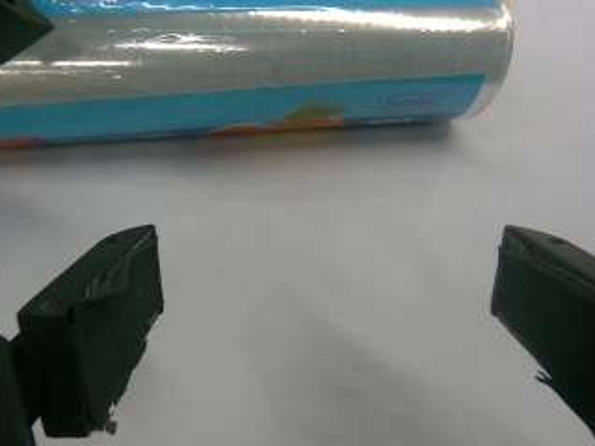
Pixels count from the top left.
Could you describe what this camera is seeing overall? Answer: A shiny roll wrapped in clear film, with a blue printed label, lies across the top of the view on a plain, pale surface. Two dark gripper fingers with rough edges reach in from the lower left and right, and part of another dark object shows at the top left corner.
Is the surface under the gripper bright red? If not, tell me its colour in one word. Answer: White
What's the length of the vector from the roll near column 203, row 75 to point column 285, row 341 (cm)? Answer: My estimate is 9.7 cm.
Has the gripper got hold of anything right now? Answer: No, its fingers are open with nothing between them.
